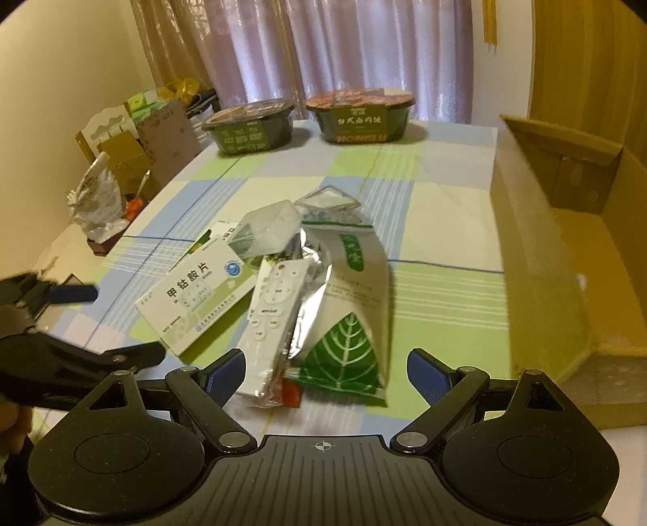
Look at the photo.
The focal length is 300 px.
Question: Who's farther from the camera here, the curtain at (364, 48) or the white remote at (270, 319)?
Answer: It would be the curtain.

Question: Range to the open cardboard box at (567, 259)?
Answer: Looks like 13.4cm.

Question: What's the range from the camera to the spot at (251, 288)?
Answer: Its depth is about 31.3cm.

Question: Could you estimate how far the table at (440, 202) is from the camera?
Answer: The table at (440, 202) sits about 38.9cm away.

